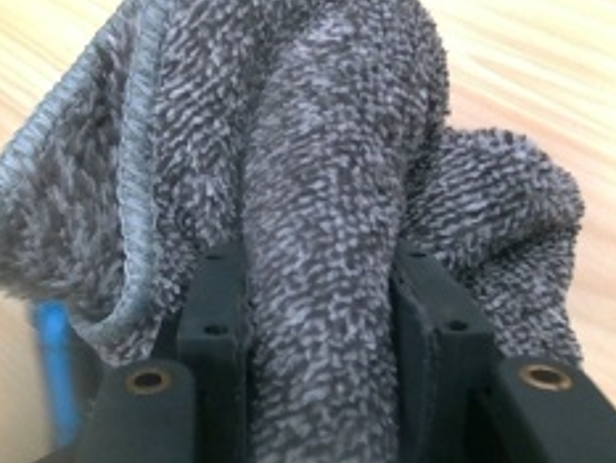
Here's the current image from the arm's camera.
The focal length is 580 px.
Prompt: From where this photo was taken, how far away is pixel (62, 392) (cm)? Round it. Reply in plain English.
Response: I'd estimate 17 centimeters.

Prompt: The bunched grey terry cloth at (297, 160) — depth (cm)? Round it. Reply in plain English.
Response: Estimated at 8 centimeters.

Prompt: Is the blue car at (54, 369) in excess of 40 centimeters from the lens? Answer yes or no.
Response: no

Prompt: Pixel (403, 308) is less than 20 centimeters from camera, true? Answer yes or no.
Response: yes

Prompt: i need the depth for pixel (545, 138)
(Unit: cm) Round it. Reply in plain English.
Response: Close to 23 centimeters.

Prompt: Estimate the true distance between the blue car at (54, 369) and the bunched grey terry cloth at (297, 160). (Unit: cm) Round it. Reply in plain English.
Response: 12 centimeters

